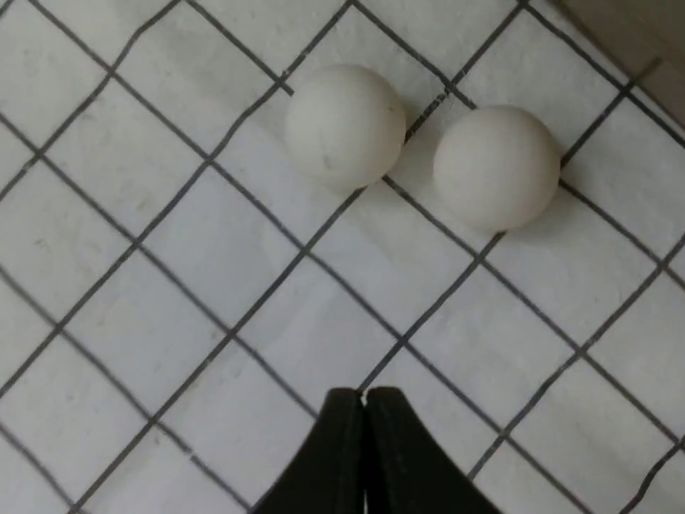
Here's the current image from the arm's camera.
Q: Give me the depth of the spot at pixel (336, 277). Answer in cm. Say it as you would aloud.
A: Twenty-five centimetres
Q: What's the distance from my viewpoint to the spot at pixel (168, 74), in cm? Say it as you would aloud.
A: Twenty-seven centimetres
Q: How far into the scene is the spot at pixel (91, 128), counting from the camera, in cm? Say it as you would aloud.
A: Twenty-six centimetres
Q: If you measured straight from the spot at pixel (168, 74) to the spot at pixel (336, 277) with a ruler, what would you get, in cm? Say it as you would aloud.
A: Eleven centimetres
